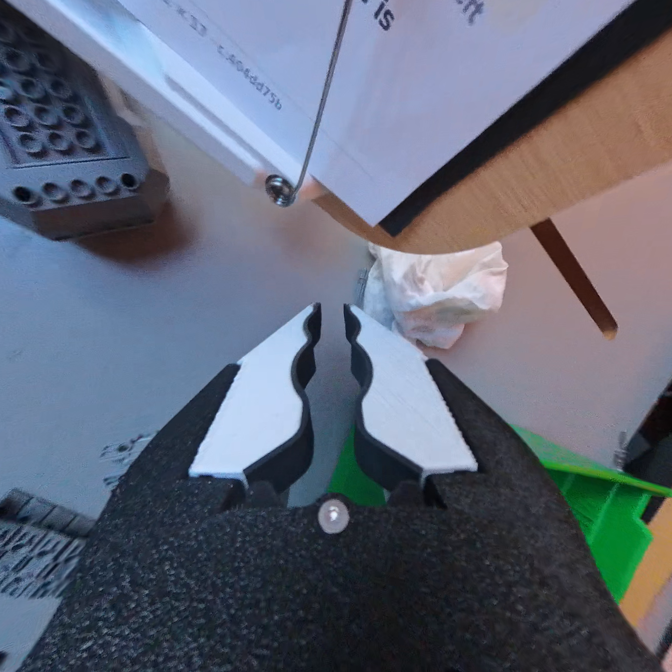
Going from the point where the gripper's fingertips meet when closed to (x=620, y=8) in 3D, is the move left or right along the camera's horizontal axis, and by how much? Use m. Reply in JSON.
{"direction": "right", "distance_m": 0.057}

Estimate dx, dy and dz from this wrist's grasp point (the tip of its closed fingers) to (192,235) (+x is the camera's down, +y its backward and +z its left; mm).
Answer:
(-41, -1, 78)

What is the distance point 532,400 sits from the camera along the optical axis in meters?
0.281

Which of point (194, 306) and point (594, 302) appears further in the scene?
point (594, 302)

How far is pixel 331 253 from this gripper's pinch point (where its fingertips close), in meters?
0.049

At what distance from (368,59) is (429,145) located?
0.088ft

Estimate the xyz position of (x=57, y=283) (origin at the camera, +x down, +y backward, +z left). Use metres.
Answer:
(-0.026, -0.139, 0.137)

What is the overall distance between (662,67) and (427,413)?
0.303 feet

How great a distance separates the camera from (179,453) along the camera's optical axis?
67 mm

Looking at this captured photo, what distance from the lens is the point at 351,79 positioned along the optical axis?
0.076m

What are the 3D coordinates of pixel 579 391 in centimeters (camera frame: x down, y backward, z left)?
(6.0, -30.3, -26.1)

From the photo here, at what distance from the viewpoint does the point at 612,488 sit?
0.714 ft

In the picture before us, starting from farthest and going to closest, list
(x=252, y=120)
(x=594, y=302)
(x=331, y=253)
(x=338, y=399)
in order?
(x=594, y=302)
(x=338, y=399)
(x=331, y=253)
(x=252, y=120)

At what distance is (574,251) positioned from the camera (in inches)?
10.05

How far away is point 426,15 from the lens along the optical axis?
0.207 feet

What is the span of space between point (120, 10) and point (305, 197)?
6.4cm

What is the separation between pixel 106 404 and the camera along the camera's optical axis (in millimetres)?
157

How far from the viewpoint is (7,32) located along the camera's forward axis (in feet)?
0.297

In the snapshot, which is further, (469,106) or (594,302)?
(594,302)

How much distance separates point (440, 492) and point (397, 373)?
3.8 cm

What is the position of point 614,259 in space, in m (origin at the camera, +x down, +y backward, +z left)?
(-0.075, -0.275, -0.272)

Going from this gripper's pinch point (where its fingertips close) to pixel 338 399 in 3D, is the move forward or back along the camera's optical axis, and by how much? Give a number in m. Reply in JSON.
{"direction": "forward", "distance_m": 0.054}

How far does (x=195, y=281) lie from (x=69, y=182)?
64 mm

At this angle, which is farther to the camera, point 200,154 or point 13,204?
point 200,154

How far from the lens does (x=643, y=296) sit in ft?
0.999

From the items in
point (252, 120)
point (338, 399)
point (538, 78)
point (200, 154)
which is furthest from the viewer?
point (338, 399)

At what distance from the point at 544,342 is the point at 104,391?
34.5 cm
